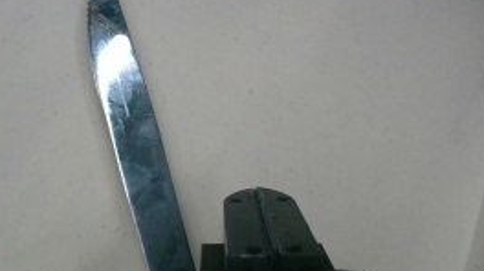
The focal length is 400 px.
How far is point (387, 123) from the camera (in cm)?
15.8
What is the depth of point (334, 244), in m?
0.14
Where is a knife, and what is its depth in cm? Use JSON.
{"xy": [120, 79], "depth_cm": 13.0}
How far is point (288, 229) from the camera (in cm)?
8.3
